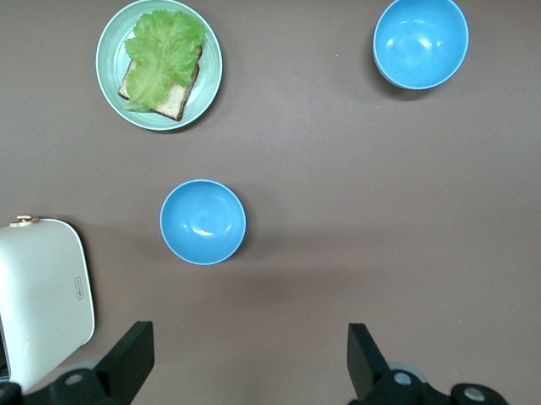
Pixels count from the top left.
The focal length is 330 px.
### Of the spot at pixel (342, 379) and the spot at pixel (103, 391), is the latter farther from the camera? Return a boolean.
false

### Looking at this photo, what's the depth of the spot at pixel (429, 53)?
Depth: 507 mm.

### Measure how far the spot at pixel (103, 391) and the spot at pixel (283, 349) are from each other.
533 mm

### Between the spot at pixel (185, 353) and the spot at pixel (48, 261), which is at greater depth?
The spot at pixel (185, 353) is the farther one.

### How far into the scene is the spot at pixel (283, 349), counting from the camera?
It's about 584 mm away.

